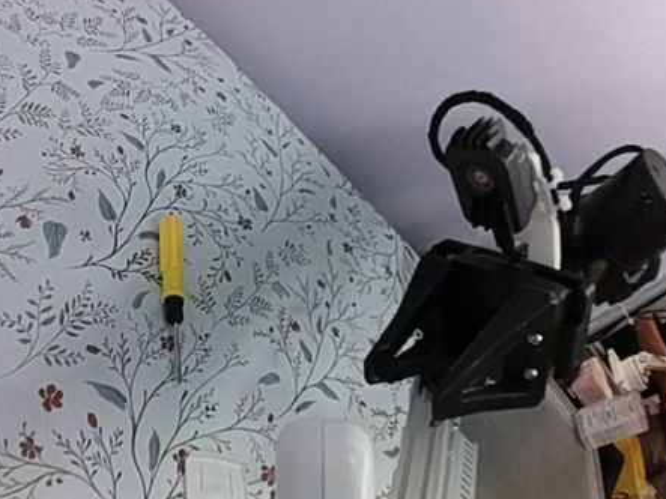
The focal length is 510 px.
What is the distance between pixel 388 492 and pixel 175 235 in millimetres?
293

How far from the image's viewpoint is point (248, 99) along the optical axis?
66.8cm

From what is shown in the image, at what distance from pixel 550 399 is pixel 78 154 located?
2.827 feet

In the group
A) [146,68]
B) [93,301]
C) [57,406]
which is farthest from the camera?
[146,68]

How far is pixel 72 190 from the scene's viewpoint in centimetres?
36.8

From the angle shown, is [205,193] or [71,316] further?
[205,193]

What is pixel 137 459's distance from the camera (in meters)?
0.286

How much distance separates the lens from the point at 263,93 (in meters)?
0.770

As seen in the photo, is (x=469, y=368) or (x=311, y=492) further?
(x=469, y=368)

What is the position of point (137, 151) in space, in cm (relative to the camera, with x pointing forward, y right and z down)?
(45.0, -18.2, -9.3)

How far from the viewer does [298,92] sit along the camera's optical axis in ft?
2.486

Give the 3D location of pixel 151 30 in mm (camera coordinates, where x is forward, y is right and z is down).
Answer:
(588, -230, -280)

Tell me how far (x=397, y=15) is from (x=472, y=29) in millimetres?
107

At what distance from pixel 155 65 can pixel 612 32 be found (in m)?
0.604

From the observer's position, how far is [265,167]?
1.959 feet

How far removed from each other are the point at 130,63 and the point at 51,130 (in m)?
0.169

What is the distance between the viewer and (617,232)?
10.85 inches

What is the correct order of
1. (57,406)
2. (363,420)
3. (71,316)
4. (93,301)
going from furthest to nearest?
(363,420), (93,301), (71,316), (57,406)

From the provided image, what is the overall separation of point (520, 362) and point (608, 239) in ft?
0.342

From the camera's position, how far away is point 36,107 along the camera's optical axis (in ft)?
1.250

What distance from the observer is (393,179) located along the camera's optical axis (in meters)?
0.785

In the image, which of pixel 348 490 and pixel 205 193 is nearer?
pixel 348 490

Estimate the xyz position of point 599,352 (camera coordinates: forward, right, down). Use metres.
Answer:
(1.137, 0.659, 0.250)
